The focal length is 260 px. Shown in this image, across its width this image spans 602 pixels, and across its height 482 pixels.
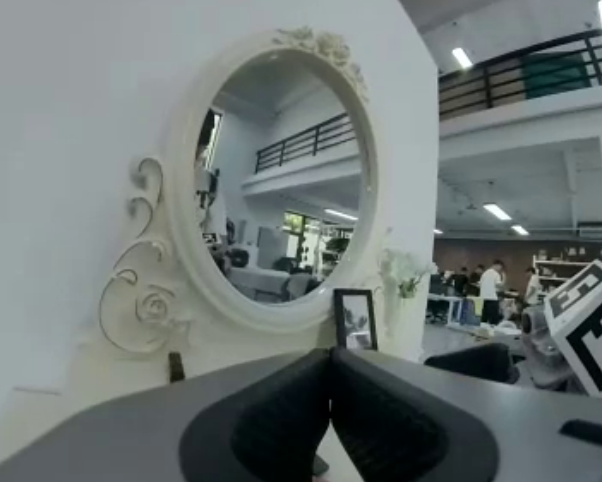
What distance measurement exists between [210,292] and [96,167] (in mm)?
271

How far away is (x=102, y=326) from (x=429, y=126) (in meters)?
1.21

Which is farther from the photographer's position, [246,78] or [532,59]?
[532,59]

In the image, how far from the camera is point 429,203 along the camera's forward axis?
3.019 ft

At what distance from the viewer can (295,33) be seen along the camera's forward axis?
0.49m

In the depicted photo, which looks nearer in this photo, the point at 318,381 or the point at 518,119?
the point at 318,381

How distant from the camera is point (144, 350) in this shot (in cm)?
38.3

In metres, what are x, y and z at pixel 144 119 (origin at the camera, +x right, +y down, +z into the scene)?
(-0.262, -0.196, 0.375)

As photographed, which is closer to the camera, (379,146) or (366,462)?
(366,462)

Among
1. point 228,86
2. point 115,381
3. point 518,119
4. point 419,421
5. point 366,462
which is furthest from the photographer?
point 518,119

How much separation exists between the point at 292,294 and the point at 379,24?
0.96 metres

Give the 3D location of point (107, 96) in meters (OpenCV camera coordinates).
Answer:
(-0.317, -0.223, 0.335)

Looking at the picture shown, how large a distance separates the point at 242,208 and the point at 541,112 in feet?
10.19

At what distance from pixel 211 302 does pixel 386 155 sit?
0.61 meters

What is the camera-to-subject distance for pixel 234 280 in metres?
0.49

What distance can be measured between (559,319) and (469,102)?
377.5 cm

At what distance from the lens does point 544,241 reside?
442.3 centimetres

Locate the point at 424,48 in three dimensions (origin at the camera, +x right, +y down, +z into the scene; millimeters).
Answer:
(579, -930, 976)

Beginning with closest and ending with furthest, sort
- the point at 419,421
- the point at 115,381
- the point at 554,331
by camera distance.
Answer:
the point at 419,421 < the point at 554,331 < the point at 115,381

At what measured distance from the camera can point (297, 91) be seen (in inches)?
22.40

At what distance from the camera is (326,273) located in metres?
0.64

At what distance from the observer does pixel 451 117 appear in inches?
110.43

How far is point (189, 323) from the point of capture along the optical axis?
43.1 cm
